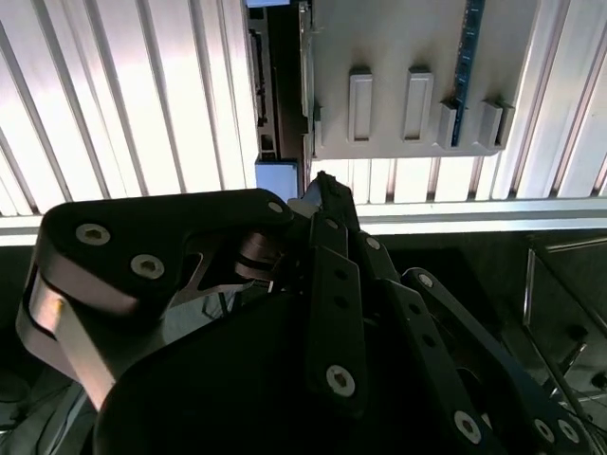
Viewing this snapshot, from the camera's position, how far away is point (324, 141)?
1.084 ft

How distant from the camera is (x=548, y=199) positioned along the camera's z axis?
14.30 inches

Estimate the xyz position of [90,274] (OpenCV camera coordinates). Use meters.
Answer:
(-0.039, 0.009, 0.068)

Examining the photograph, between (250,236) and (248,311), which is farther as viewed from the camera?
(250,236)

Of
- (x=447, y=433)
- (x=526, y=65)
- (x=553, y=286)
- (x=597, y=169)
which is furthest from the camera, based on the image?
(x=553, y=286)

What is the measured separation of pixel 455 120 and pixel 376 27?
0.095 metres

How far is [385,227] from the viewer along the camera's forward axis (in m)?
0.383

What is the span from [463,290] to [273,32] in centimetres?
120.0

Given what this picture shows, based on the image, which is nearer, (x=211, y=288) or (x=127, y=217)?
(x=127, y=217)

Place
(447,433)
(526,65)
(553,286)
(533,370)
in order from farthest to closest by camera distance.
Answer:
(533,370)
(553,286)
(526,65)
(447,433)

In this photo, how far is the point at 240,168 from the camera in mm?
353

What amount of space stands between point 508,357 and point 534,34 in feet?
0.962

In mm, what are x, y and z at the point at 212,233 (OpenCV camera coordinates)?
(-22, 2, 94)

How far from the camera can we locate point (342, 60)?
29.3 centimetres

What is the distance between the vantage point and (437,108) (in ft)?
1.020

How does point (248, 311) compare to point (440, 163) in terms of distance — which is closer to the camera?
point (248, 311)

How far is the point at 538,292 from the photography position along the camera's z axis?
131.4 centimetres

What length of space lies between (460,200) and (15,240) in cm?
46.6

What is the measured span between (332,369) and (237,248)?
0.049 m

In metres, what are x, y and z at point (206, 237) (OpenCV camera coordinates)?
(-0.024, 0.003, 0.094)

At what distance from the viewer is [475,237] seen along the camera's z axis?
135.5 centimetres

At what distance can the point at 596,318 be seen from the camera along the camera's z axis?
2.964 feet
